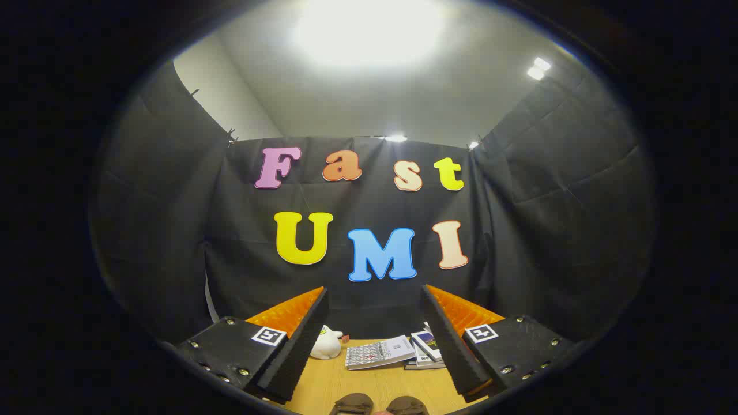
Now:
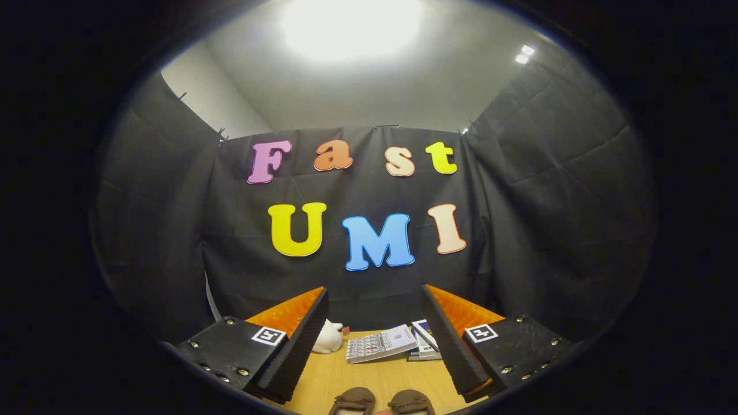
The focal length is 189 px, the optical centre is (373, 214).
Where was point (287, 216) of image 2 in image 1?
[293, 224]
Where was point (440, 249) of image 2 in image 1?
[442, 264]
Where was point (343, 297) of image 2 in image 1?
[344, 306]
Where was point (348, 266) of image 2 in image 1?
[351, 277]
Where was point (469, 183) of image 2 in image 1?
[474, 200]
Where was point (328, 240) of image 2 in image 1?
[333, 250]
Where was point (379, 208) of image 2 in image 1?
[384, 221]
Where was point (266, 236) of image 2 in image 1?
[271, 242]
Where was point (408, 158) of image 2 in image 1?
[416, 172]
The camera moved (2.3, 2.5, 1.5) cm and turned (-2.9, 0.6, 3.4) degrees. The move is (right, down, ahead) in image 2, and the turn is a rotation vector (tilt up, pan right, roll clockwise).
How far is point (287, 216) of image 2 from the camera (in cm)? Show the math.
Same point in image 1: (293, 224)
Lens distortion: small
With the camera's turn undone = (293, 224) rotated by (2.9, -0.6, -3.4) degrees = (291, 219)
Parallax in x = 291 − 287 = 4 px, too small to triangulate
Depth by eye ≈ 93.3 cm
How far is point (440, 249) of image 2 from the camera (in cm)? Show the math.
Same point in image 1: (442, 264)
Lens distortion: too large to triangulate
Depth by eye ≈ 93.3 cm
